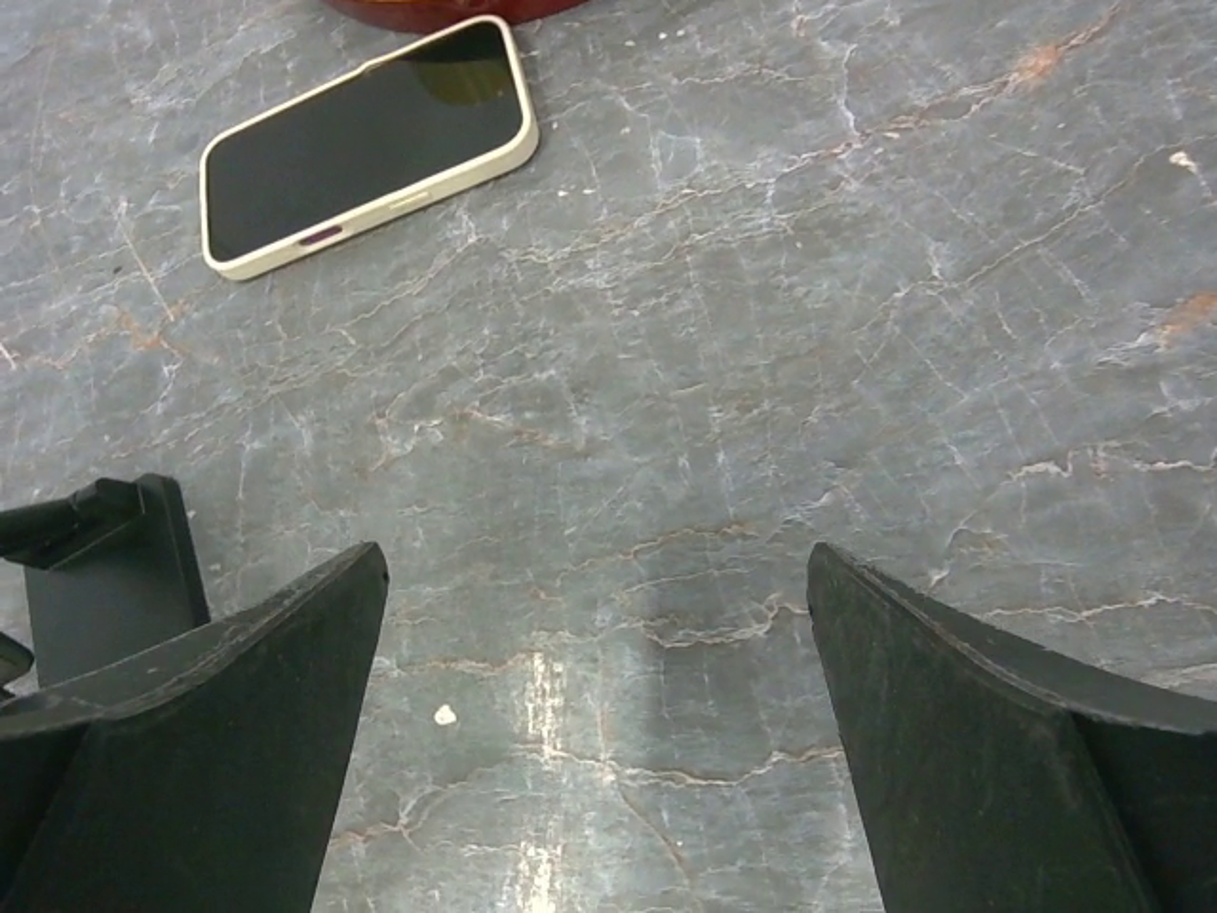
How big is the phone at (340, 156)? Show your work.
True size ≈ 15.1 cm
Opposite edges: (201, 215), (524, 81)
Size in pixels = √((524 - 201)² + (215 - 81)²) = 350 px
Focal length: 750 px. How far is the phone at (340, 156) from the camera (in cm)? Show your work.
Distance from the camera = focal length × true size / size in pixels = 750 × 15.1 / 350 = 32.4 cm
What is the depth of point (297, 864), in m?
0.11
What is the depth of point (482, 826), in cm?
22.7
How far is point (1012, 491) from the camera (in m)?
0.21
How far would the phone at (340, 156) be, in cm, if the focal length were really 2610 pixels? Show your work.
Distance from the camera = focal length × true size / size in pixels = 2610 × 15.1 / 350 = 112.6 cm
